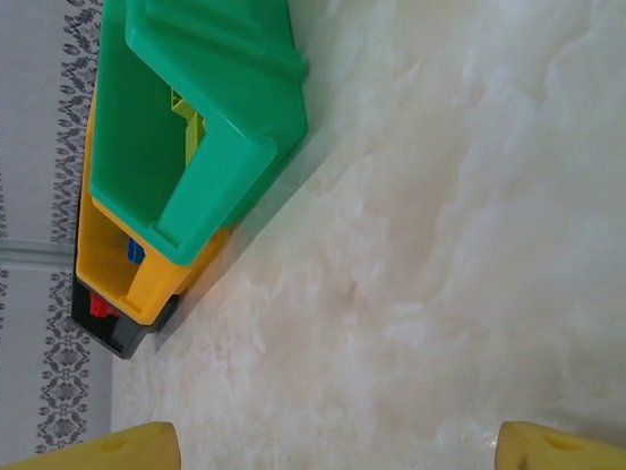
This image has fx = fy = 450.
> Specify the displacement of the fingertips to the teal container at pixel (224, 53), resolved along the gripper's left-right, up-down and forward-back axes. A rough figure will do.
Head 5 cm to the left, 8 cm up and 14 cm forward.
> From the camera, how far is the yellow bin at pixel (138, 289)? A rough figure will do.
Maybe 32 cm.
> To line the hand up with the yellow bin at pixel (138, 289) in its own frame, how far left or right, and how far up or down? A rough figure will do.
The sideways and vertical offset from the gripper's axis to the yellow bin at pixel (138, 289) is 14 cm to the left and 7 cm down.
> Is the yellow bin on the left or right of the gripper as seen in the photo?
Left, as far as I can tell.
